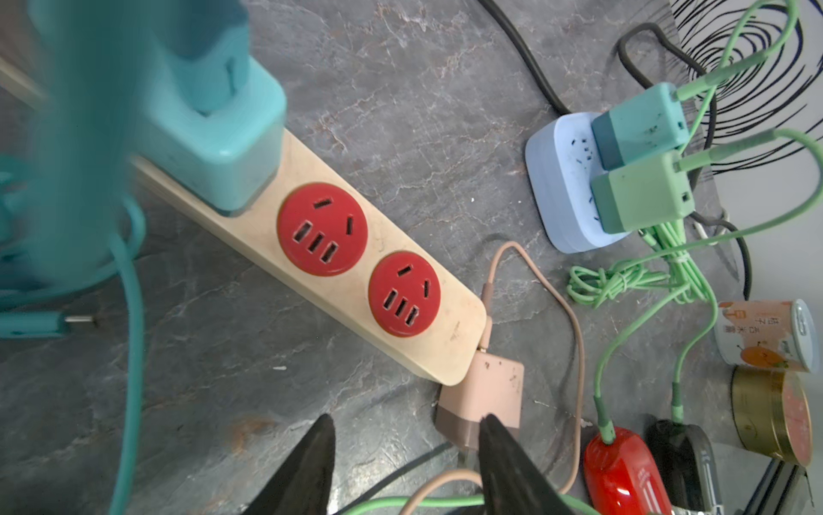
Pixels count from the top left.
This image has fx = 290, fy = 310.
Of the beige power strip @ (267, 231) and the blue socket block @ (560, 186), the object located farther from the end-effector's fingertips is the blue socket block.
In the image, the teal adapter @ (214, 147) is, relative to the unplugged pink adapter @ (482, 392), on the left.
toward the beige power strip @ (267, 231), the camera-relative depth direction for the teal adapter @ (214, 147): farther
